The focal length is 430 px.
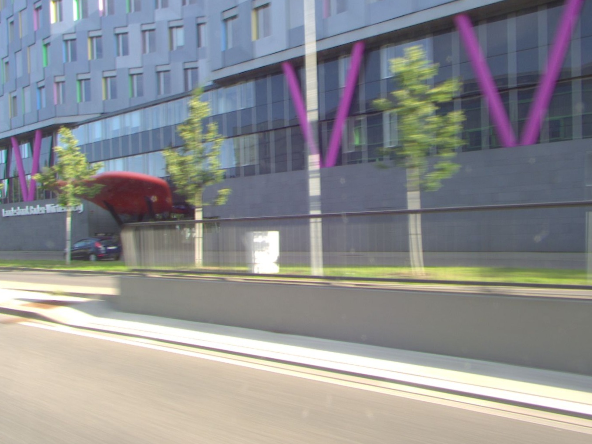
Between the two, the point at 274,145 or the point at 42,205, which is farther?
the point at 42,205

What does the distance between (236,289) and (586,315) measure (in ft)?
15.4

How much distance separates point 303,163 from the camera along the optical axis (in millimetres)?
27996

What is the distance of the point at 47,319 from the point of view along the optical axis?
8.02 meters

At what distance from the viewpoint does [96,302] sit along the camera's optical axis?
893 centimetres

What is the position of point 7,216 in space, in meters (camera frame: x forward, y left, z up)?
(47.35, 31.21, 0.60)

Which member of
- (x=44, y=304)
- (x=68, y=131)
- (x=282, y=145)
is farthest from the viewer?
(x=282, y=145)

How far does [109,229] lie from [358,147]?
24992 millimetres

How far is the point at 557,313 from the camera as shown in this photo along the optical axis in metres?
4.44

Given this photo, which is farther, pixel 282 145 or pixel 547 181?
pixel 282 145

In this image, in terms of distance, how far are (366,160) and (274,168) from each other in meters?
6.76

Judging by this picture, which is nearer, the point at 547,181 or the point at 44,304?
the point at 44,304

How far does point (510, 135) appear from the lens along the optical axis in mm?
20553

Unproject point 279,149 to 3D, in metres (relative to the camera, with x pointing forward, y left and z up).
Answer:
(28.98, 1.06, 4.69)

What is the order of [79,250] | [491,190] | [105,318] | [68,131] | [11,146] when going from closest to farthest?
[105,318]
[491,190]
[68,131]
[79,250]
[11,146]

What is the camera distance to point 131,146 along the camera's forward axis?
37239 mm

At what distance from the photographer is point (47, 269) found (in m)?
19.4

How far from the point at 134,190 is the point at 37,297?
2355 centimetres

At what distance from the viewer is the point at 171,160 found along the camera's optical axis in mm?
16544

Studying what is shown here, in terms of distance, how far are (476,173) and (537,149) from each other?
2.83 m

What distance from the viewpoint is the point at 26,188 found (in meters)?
45.7

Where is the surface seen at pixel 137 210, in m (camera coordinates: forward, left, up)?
(36.21, 13.22, 0.96)

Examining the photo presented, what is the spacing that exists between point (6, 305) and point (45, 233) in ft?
128
